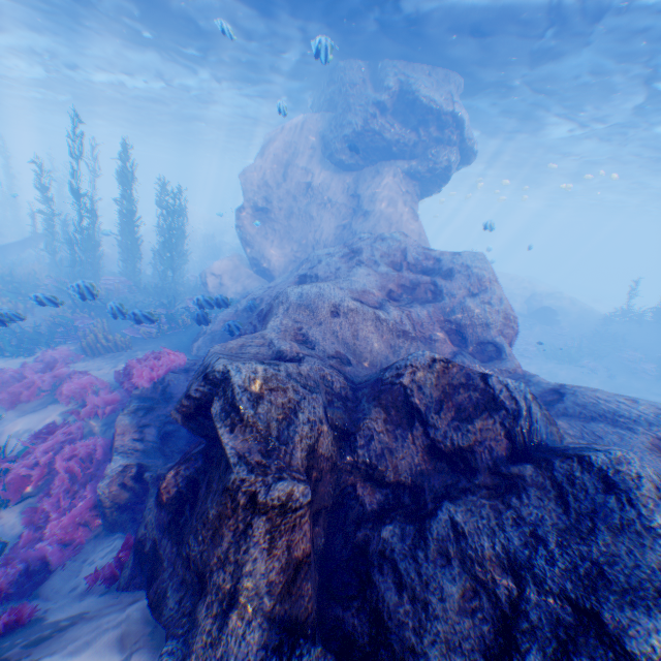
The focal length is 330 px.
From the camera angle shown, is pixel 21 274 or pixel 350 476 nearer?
pixel 350 476

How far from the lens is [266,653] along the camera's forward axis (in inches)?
101

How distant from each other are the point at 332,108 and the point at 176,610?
19600 mm

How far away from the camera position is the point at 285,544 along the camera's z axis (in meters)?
3.00

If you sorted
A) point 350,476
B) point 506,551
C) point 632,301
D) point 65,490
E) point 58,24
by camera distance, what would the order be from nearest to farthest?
point 506,551
point 350,476
point 65,490
point 58,24
point 632,301

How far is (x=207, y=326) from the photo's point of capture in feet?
39.1

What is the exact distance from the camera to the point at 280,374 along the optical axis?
4.30 meters

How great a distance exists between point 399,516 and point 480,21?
15.2 meters

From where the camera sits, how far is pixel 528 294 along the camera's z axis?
28.8m

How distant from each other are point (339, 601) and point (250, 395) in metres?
2.21

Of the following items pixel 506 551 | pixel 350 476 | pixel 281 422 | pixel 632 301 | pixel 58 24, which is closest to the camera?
pixel 506 551

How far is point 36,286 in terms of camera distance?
592 inches

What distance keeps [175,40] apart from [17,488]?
19.0 m

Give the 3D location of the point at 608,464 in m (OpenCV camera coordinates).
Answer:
(2.54, 1.22, 3.02)

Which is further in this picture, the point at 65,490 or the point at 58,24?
the point at 58,24

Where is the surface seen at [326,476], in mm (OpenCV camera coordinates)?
(-43, 1754, 3967)

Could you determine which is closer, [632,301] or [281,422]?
[281,422]

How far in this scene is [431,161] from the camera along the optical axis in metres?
15.4

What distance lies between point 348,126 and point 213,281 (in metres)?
9.67

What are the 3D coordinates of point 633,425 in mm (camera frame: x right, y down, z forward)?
(4812, 1500, 5246)

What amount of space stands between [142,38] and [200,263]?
15.9 meters

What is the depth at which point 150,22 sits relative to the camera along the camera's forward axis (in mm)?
14133

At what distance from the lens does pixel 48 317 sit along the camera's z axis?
1355 centimetres
